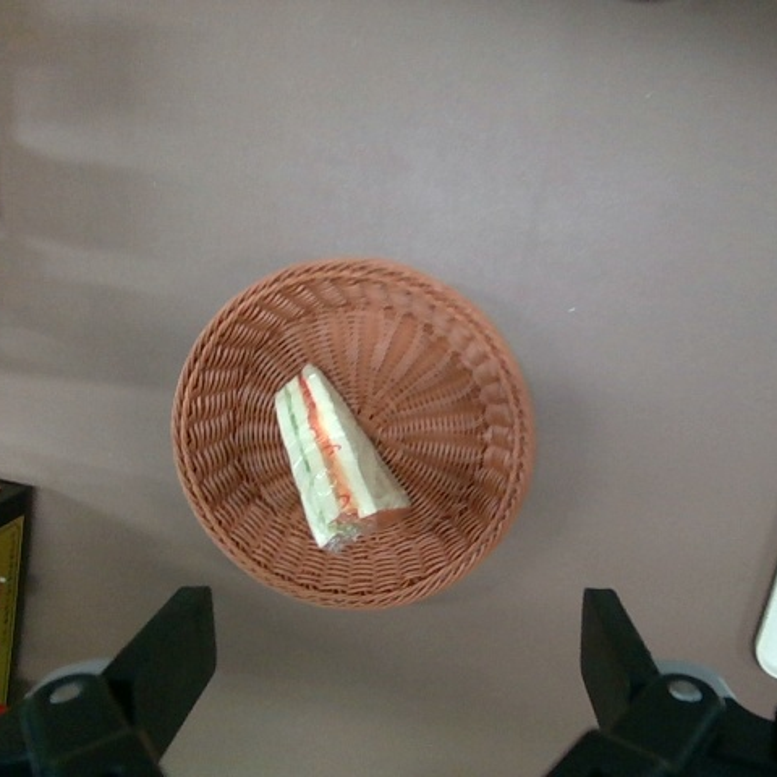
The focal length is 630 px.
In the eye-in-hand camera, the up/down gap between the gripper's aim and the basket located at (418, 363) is 1.9cm up.
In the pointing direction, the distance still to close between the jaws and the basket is 37.7cm.
